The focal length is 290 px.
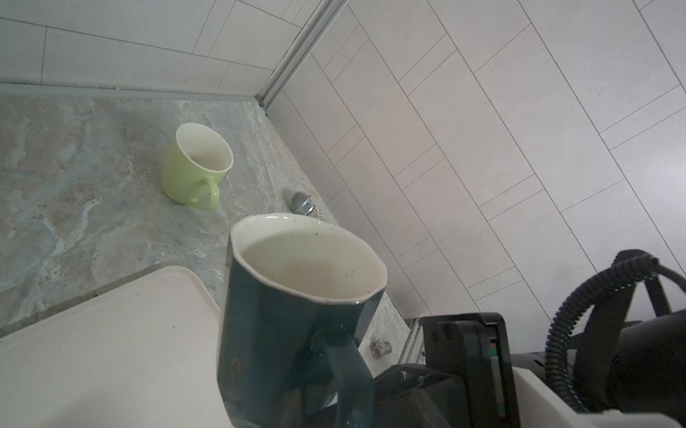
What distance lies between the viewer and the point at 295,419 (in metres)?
0.080

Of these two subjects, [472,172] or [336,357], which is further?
[472,172]

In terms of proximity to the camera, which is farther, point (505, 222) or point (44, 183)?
point (505, 222)

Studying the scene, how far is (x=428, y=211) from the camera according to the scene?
2.443ft

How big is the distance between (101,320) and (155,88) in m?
0.439

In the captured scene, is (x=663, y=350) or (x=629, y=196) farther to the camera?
(x=629, y=196)

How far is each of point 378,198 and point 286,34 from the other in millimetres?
425

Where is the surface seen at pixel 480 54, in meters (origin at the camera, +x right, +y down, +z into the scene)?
(0.287, -0.308, 0.622)

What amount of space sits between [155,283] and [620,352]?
18.68 inches

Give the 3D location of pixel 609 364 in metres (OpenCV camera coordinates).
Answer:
(0.134, 0.071, 0.135)

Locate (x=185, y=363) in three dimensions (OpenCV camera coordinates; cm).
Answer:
(-20.4, 18.3, 37.4)

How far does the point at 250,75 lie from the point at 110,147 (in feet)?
1.269

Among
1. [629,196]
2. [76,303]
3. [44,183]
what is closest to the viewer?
[76,303]

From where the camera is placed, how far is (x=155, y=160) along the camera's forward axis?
50.4cm

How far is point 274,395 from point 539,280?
742 millimetres

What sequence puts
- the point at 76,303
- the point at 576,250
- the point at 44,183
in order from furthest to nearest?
1. the point at 576,250
2. the point at 44,183
3. the point at 76,303

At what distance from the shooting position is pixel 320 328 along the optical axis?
126mm

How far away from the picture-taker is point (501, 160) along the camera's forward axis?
2.125 feet

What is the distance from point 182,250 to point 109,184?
12.7 cm

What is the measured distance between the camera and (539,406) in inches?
4.09

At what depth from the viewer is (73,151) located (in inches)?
16.64

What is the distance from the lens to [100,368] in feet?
1.042

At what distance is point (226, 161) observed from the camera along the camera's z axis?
47.9 cm
